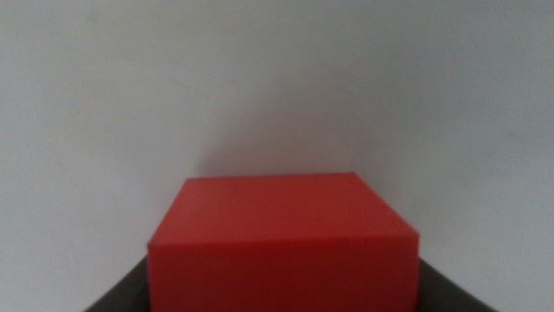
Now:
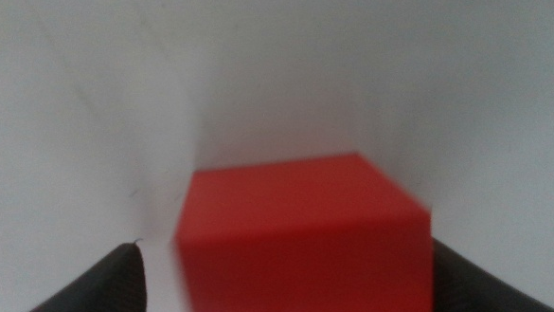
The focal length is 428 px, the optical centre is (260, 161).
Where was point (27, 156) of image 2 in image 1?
[511, 233]
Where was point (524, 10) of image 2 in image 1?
out of view
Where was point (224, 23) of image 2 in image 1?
out of view
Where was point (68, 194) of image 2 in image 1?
[529, 269]
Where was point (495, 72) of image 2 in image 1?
out of view
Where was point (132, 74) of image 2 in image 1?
out of view
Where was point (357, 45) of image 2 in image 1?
out of view
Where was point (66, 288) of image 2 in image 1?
on the gripper
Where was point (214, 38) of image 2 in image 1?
out of view
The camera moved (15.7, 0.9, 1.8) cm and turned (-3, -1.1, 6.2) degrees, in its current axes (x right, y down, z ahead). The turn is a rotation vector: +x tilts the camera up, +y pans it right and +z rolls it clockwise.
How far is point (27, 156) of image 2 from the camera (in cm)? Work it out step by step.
Match in image 1: (511, 233)
Lens distortion: small
With the camera's turn undone = (511, 233) rotated by (3, 1.1, -6.2) degrees = (526, 183)
Disparity in x = 526 - 27 = 499 px
Pixels from centre = 526 - 260 = 266 px
Depth = (focal length × move right - pixels from centre × move ahead) / disparity = (428 × 15.7 - 266 × 1.8) / 499 = (6719.6 - 478.8) / 499 = 6240.8 / 499 = 12.5 cm
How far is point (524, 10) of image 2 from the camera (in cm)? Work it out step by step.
Match in image 1: out of view, so can't triangulate
Depth ≈ 12.8 cm
